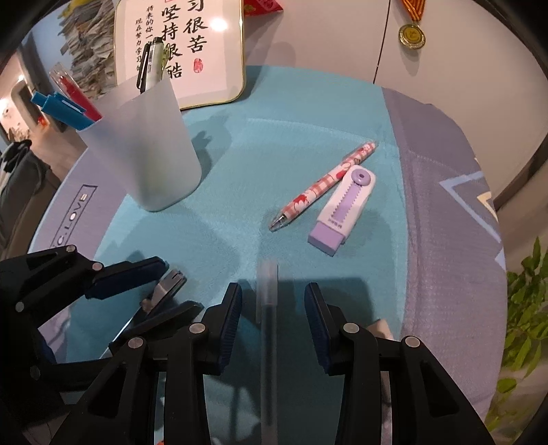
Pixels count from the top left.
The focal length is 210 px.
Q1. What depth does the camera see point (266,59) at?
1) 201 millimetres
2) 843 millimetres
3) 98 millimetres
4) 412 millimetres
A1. 4

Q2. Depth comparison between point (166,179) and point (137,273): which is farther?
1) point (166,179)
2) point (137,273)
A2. 1

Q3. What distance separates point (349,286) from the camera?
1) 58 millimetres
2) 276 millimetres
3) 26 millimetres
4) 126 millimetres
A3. 4

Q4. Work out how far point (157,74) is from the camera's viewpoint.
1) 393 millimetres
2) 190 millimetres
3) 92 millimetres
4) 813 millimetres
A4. 3

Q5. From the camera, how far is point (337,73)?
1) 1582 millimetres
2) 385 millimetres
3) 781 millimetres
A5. 2

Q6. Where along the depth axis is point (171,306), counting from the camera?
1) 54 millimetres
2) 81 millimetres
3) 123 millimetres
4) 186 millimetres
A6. 3

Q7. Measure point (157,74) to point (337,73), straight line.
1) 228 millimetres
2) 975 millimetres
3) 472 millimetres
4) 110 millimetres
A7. 3

